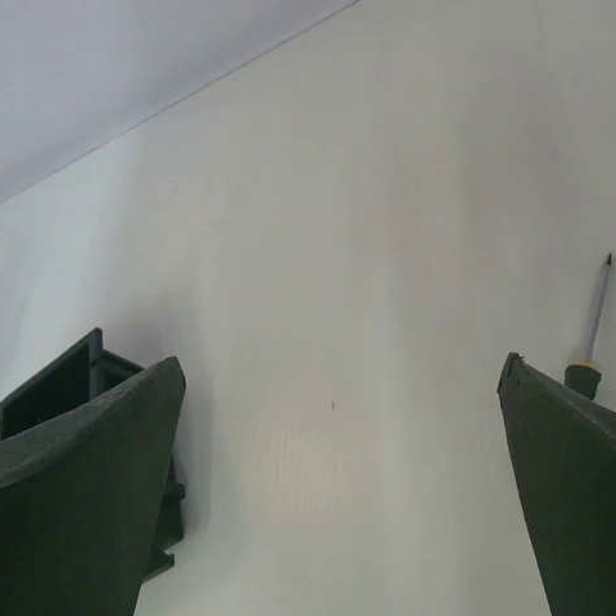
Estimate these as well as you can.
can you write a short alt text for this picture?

A gripper's two dark jaws over a pale table, with a black bin on the left and a screwdriver on the right.

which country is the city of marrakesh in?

morocco

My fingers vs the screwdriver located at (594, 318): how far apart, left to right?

Right: 13.3 cm

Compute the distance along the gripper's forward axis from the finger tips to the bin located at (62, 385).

14.9 cm

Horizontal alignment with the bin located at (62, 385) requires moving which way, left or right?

Left

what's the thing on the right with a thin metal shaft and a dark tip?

a screwdriver

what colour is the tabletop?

white or off-white

